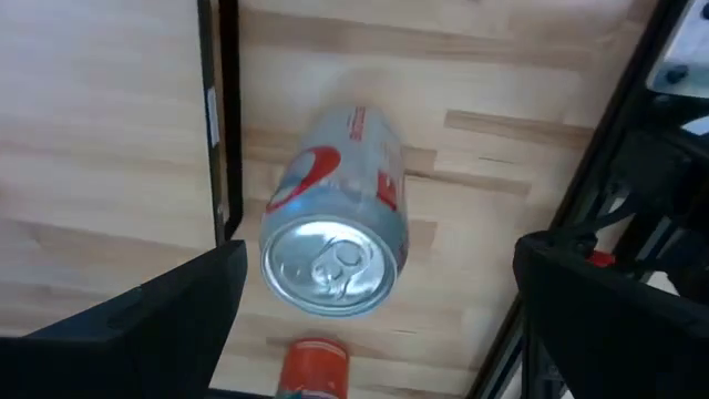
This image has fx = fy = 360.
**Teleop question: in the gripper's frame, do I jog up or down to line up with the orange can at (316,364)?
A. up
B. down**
B

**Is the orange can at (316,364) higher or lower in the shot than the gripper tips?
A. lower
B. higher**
A

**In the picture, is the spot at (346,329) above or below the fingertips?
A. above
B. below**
B

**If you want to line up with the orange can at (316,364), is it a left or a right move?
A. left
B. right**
A

